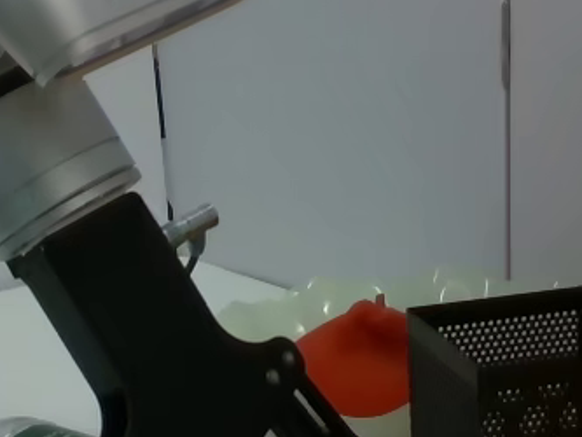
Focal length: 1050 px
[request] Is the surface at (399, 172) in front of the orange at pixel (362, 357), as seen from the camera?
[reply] no
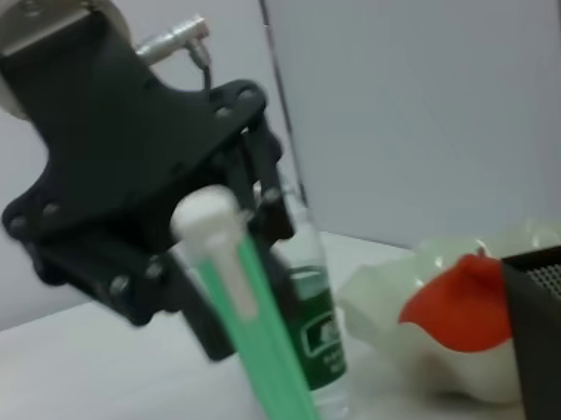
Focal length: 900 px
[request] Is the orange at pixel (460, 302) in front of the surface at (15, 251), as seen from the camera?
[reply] yes
